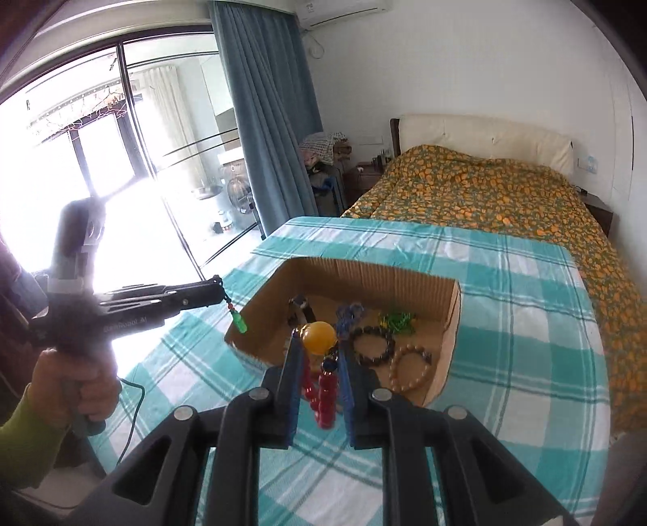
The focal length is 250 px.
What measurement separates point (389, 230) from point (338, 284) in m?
0.291

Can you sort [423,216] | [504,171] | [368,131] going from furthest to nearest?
[368,131], [504,171], [423,216]

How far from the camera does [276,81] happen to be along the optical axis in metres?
1.572

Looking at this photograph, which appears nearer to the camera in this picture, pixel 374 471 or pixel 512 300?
pixel 374 471

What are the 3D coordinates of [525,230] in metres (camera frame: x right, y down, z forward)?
(1.072, -0.260, 0.944)

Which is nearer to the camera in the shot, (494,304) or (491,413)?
(491,413)

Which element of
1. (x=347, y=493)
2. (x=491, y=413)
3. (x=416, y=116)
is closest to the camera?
(x=347, y=493)

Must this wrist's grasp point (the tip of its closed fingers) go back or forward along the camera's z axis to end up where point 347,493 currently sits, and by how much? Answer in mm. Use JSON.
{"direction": "forward", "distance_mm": 73}

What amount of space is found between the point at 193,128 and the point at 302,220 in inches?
111.43

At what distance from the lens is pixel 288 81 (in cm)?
174.2

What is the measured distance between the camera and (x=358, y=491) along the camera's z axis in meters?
0.201

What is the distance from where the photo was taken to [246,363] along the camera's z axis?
1.106 feet

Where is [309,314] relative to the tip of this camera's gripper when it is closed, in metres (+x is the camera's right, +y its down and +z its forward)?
(-0.016, 0.018, 0.259)

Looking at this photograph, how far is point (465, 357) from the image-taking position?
302 millimetres

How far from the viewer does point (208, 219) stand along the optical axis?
2.924 meters

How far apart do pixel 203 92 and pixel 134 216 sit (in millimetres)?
1673

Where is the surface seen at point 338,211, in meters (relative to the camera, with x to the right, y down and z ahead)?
(0.193, -0.687, 2.429)

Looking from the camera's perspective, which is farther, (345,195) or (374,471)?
(345,195)

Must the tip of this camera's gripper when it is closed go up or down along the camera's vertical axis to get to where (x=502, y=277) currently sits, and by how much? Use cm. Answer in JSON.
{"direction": "up", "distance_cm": 4.2}

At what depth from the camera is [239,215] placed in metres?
2.663

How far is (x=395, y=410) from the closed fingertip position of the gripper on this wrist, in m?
0.067

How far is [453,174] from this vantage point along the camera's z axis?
1.516 metres

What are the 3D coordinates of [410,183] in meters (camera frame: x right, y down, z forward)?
(0.668, -0.709, 1.639)

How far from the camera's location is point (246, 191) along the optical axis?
2272 millimetres

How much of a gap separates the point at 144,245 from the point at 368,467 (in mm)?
3202

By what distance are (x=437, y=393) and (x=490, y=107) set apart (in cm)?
233.3

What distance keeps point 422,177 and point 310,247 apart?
1433 millimetres
